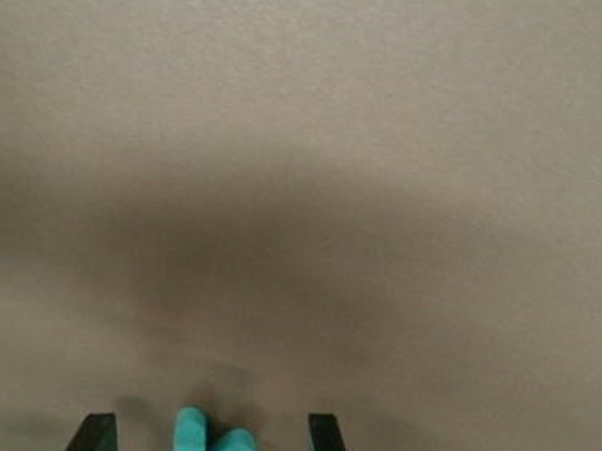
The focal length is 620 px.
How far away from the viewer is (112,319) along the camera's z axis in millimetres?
165

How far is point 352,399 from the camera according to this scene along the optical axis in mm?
177

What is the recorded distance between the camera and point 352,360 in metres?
0.175

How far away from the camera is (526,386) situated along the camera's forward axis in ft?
0.594

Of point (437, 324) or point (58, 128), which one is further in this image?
point (437, 324)

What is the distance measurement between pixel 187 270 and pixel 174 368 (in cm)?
2.9

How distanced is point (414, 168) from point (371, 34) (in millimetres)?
36

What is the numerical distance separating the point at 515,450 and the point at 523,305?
0.044 m

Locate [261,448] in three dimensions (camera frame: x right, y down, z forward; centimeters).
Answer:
(-1.1, 6.4, 17.8)

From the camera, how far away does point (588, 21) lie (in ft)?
0.529

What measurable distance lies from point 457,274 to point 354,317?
0.100 ft

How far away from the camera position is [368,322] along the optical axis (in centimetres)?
17.3

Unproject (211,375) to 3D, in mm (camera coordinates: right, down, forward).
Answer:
(-25, 42, 172)

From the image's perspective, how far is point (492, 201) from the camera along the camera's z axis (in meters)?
0.169

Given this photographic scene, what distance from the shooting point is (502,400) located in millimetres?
181

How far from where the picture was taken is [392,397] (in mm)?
178

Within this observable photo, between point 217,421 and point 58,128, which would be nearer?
point 58,128

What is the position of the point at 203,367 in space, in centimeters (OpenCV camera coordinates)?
(-2.7, 3.9, 17.1)

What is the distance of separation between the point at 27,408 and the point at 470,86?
0.149 metres

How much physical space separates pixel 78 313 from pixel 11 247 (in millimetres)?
25
